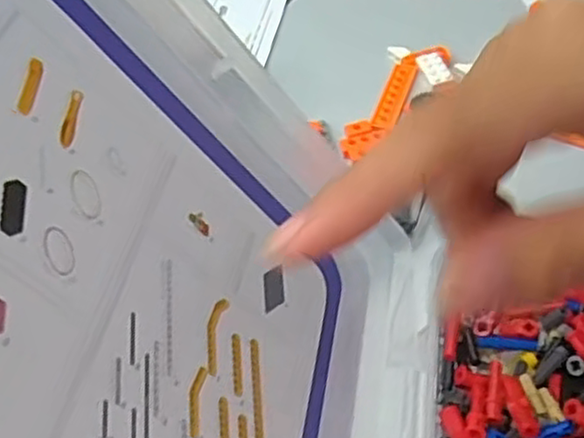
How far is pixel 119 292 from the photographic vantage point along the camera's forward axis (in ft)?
0.575

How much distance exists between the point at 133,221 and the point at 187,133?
0.037 meters

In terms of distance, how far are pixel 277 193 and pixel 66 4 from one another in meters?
0.090

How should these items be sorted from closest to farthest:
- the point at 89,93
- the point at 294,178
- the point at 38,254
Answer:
the point at 38,254 < the point at 89,93 < the point at 294,178

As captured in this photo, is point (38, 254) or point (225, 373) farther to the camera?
point (225, 373)

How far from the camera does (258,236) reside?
0.221 metres

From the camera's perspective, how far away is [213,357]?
196 mm

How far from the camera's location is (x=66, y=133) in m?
0.173

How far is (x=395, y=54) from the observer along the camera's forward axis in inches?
19.26

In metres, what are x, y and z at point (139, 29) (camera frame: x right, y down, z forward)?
(-0.044, -0.055, 0.204)

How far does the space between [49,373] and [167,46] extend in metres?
0.102

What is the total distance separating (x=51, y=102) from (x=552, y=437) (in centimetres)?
20.2

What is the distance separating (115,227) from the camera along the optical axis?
0.178 metres

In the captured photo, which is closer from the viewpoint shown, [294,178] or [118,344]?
[118,344]

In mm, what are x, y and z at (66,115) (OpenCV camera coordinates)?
(-54, -25, 174)

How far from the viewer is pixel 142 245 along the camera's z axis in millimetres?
186

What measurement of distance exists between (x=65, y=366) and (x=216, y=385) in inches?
1.84

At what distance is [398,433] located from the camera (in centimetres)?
25.2

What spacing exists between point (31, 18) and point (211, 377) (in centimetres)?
10.1

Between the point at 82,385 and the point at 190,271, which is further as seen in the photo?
the point at 190,271

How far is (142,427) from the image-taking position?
0.172 metres

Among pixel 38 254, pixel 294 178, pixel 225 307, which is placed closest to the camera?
pixel 38 254

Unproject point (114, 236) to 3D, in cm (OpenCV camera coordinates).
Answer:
(-4.3, 0.4, 17.8)
